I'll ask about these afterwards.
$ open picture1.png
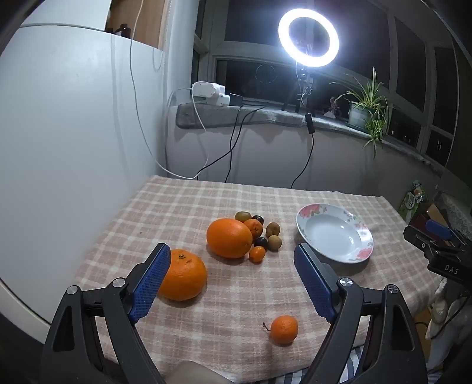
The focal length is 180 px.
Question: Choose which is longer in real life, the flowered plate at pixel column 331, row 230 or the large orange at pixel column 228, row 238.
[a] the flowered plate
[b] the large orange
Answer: [a]

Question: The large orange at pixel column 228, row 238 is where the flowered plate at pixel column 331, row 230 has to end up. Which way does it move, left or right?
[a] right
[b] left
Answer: [b]

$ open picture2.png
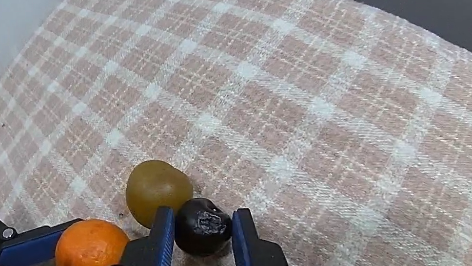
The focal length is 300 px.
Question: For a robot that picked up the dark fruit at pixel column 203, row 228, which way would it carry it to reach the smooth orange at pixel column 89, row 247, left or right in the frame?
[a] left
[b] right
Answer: [a]

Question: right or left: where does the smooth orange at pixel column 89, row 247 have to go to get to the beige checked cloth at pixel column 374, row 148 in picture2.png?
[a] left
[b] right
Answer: [b]

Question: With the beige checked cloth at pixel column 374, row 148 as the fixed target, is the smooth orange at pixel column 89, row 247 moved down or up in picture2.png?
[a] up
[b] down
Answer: [a]

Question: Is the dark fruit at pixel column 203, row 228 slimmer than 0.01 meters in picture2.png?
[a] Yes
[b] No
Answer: [b]

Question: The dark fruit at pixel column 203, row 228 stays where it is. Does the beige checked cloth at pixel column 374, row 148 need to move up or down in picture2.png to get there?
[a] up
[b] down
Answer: [b]

